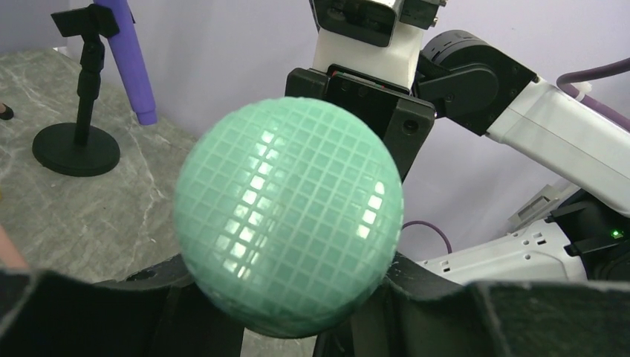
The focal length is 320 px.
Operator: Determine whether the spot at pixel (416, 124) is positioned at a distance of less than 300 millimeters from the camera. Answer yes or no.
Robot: yes
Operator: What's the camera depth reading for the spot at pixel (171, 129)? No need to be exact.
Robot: approx. 647 millimeters
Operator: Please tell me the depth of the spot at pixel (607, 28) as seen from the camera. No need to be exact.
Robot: approx. 470 millimeters
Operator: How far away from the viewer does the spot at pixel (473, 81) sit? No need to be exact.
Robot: approx. 225 millimeters
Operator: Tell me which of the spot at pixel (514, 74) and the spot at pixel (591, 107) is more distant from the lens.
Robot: the spot at pixel (591, 107)
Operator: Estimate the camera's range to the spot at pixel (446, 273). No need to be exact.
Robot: approx. 385 millimeters
